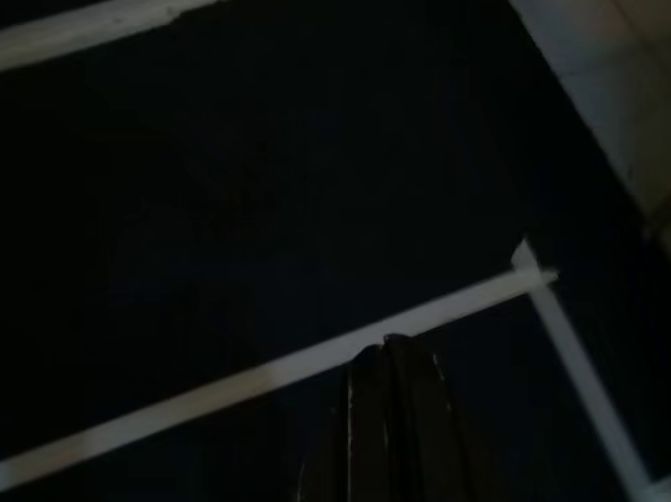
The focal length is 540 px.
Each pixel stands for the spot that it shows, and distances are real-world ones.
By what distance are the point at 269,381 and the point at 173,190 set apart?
200 mm

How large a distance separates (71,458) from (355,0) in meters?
0.521

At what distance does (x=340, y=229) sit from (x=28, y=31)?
39.2 centimetres

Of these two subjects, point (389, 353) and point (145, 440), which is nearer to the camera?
point (389, 353)

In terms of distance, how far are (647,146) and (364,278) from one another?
12.68 inches

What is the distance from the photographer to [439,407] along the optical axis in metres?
0.081

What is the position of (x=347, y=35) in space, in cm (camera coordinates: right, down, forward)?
(1.3, -22.8, 56.3)

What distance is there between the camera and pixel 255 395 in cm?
44.6

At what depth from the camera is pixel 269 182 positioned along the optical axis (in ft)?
1.662

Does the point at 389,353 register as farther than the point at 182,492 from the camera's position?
No

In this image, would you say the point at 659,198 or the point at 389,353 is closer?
the point at 389,353

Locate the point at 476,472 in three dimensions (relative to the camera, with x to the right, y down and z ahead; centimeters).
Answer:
(1.9, 3.0, 7.2)

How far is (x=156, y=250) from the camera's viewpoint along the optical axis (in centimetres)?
48.5

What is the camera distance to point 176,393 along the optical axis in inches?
17.57

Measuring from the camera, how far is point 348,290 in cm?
47.3

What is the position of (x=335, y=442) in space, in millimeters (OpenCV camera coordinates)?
(0, 28, 79)

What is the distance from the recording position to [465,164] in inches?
20.32

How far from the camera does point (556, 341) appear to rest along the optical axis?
46.0 centimetres

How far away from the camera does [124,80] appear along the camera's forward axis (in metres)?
0.541

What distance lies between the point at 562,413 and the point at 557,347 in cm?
5.5

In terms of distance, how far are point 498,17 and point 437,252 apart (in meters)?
0.287
